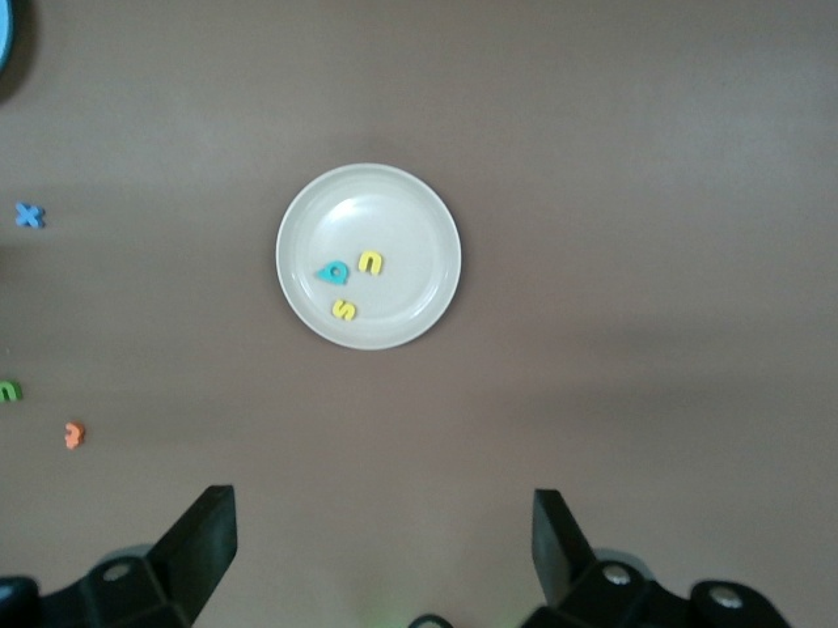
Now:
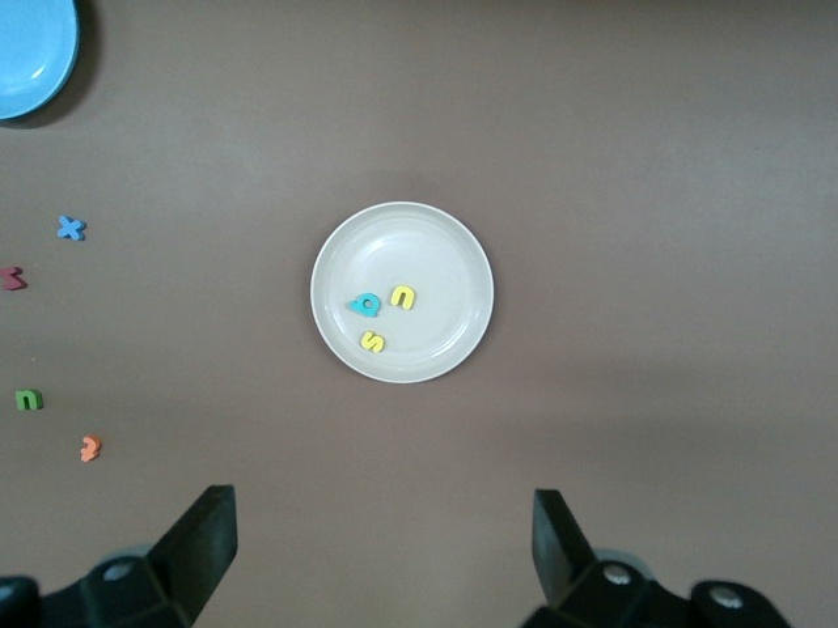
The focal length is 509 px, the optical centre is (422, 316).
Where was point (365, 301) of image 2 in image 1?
[333, 269]
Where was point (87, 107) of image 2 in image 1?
[30, 89]
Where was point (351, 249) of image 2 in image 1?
[314, 217]
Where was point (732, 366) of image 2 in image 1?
[709, 311]
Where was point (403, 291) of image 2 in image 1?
[371, 256]
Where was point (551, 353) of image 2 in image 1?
[525, 310]
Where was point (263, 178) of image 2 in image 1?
[219, 151]
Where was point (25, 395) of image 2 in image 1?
[3, 387]
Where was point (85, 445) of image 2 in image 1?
[69, 432]
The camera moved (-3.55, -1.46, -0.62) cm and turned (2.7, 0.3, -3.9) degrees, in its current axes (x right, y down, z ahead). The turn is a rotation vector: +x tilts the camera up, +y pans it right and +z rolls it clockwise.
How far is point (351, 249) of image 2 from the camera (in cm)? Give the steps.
Match in image 1: (314, 217)
Lens distortion: small
With the camera's turn undone = (314, 217) rotated by (-2.7, -0.3, 3.9) degrees = (318, 234)
Disparity in x = 318 - 351 = -33 px
Pixels from centre = 318 - 422 = -104 px
Depth = (focal length * move right - pixels from centre * move ahead) / disparity = (509 * (-3.55) - (-104) * (-0.62)) / (-33) = (-1806.95 - 64.48) / (-33) = -1871.43 / (-33) = 56.7 cm
